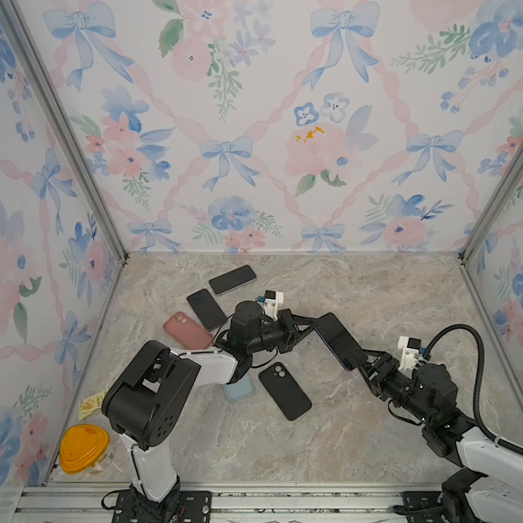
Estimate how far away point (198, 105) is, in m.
0.892
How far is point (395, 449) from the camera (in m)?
0.843
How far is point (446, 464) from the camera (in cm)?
82.0
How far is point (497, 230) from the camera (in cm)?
111.8
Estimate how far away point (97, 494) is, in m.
0.789
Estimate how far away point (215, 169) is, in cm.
102.4
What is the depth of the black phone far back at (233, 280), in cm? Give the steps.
Physical size ≈ 14.8 cm
Endpoints: (212, 288), (254, 271)
Size in the image = √((254 − 212)² + (288 − 271)²) = 45 px
Focal length ≈ 360 px
Depth = focal length × physical size / size in the image = 360 × 14.8 / 45 = 118.4 cm
